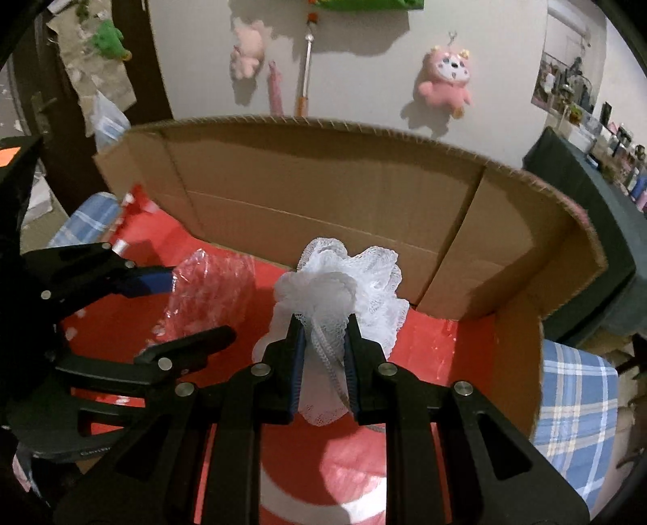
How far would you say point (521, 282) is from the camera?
0.412 feet

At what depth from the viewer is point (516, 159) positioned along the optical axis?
70.8 centimetres

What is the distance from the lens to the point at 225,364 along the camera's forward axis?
0.170 meters

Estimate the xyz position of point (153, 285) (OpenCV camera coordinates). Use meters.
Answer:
(-0.106, 0.018, 0.131)

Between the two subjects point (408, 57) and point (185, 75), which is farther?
point (185, 75)

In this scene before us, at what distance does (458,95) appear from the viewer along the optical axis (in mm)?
592

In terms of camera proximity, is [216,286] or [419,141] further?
[216,286]

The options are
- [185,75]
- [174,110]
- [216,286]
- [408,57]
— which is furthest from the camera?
[174,110]

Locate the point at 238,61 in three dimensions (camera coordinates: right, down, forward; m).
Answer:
(-0.322, -0.766, 0.711)

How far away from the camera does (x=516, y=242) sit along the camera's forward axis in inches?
4.27

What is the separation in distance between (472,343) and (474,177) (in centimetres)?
13.7

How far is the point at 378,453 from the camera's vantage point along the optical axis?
13.0cm

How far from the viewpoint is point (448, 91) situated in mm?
589

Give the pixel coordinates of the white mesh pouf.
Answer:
[344, 290]

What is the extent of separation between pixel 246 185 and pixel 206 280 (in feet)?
0.226

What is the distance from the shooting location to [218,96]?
980 millimetres

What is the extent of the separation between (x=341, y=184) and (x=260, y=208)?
0.224 feet
